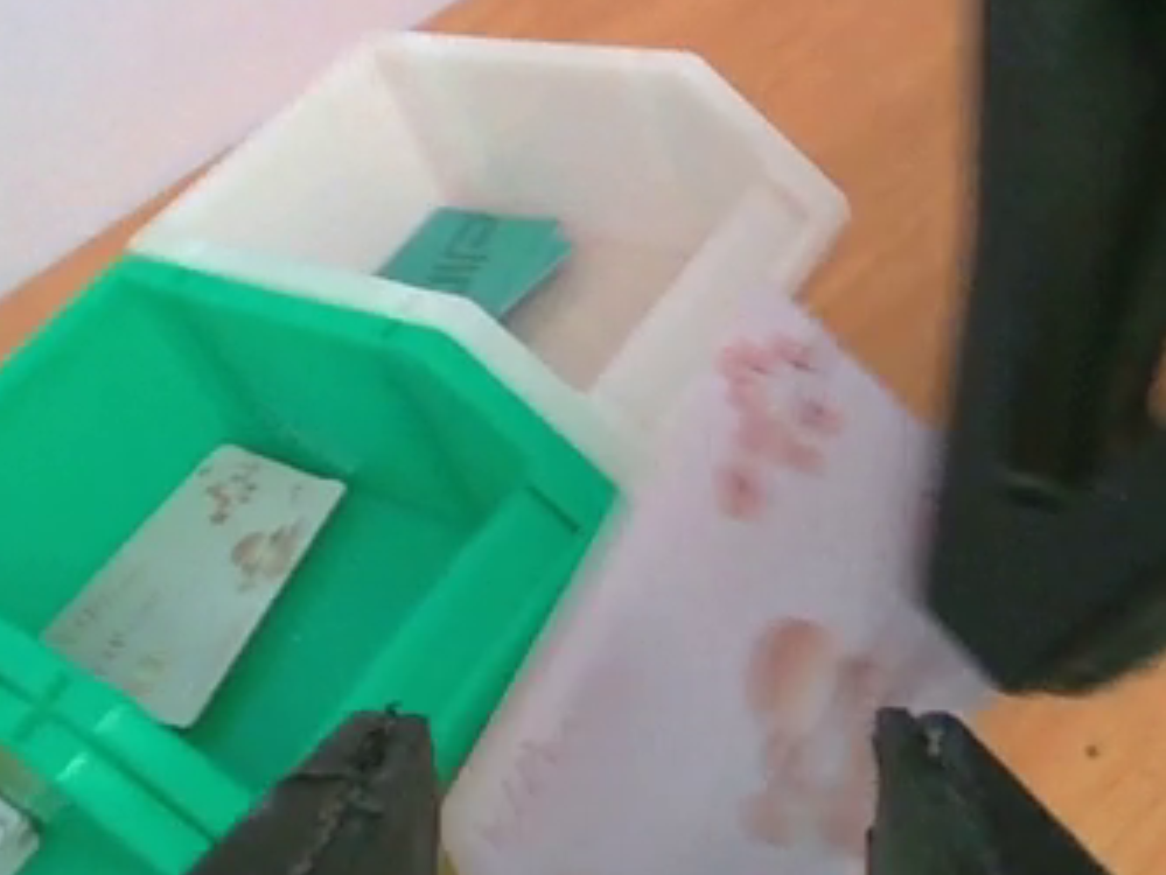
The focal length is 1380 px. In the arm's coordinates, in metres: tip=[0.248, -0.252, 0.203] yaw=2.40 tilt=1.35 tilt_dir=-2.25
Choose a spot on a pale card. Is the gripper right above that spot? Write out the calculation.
Pale card: at (709, 757)
Where the gripper would land: below the picture
Error right in the picture ≈ -0.005 m
Error up in the picture ≈ 0.025 m
Picture right, in the arm's axes = (cos(yaw), sin(yaw)) = (cos(2.40), sin(2.40)) = (-0.737, 0.675)
Picture up, in the arm's axes = (-sin(yaw), cos(yaw)) = (-0.675, -0.737)
Move = error right * picture right + error up * picture up = -0.005 * (-0.737, 0.675) + 0.025 * (-0.675, -0.737) = (-0.013, -0.022) m
Target = tip + move = (0.248, -0.252) + (-0.013, -0.022) = (0.235, -0.274) m
Length of the move = sqrt((-0.013)^2 + (-0.022)^2) = 0.026 m
Lined up (within 0.02 m)? 0.026 >= 0.02, so no
